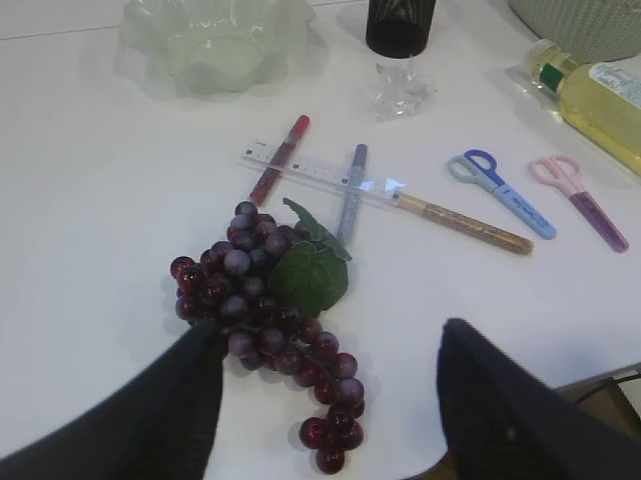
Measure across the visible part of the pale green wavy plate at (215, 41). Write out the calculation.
Physical span ~ 18.3 cm
Edges: (132, 48), (301, 48)
Span in the image = 301 - 132 = 169 px
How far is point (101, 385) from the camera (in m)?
0.349
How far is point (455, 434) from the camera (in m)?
0.107
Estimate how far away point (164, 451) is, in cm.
8.2
